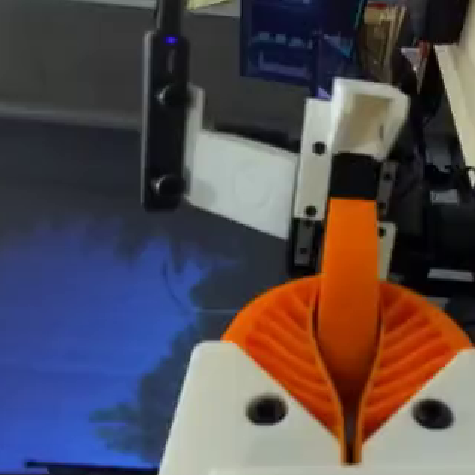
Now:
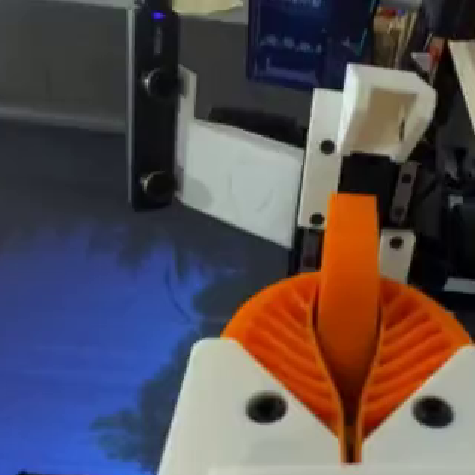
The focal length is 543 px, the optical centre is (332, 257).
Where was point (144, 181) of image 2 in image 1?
[156, 184]
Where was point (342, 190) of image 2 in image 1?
[336, 192]
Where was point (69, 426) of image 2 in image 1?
[71, 418]
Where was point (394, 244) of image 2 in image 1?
[378, 239]
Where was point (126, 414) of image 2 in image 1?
[126, 405]
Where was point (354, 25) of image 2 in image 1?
[344, 21]
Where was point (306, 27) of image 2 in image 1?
[297, 23]
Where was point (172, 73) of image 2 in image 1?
[183, 89]
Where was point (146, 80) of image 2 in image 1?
[160, 95]
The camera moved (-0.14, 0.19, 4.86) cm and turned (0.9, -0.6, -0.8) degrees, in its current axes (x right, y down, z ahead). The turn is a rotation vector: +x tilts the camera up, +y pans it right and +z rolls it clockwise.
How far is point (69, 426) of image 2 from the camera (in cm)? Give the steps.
Match in image 1: (71, 418)
Lens distortion: small
With the camera's turn undone = (71, 418) rotated by (-0.9, 0.6, 0.8) degrees = (74, 423)
Shift in x = 74 - 69 = 5 px, too small to triangulate
Depth by eye ~ 219.2 cm
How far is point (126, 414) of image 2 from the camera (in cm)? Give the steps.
Match in image 1: (126, 405)
Lens distortion: small
With the camera's turn undone = (126, 405) rotated by (-0.9, 0.6, 0.8) degrees = (129, 411)
Shift in x = 129 - 126 = 3 px, too small to triangulate
Depth by eye ~ 226.6 cm
